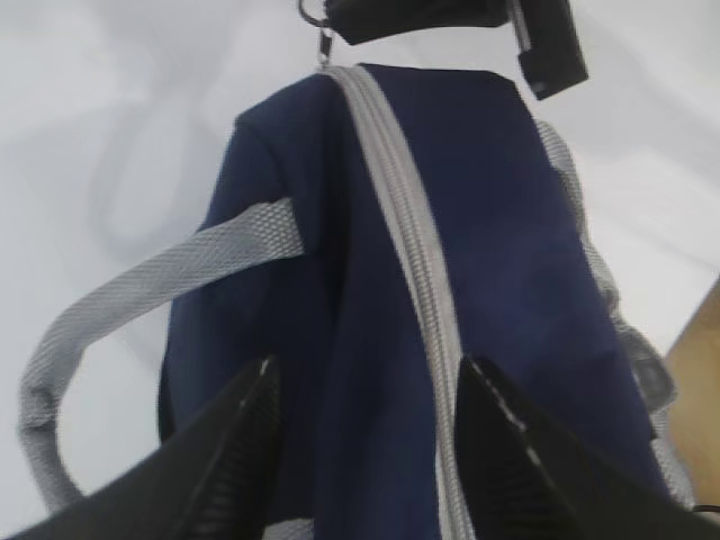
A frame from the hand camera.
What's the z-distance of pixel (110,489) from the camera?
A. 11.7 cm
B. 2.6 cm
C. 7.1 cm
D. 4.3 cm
C.
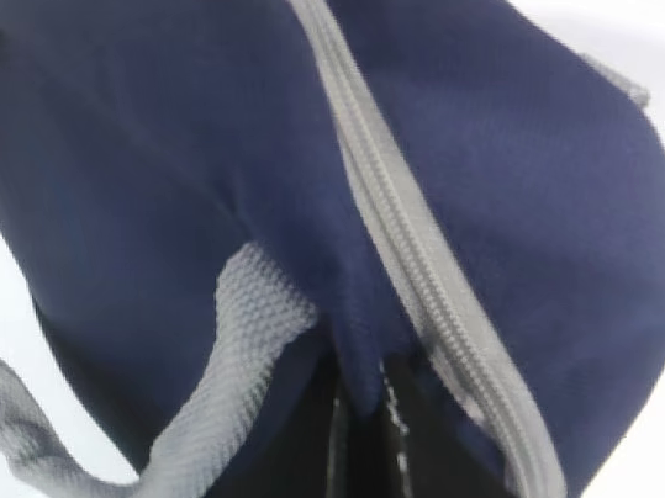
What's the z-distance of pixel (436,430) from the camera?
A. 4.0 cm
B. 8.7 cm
B.
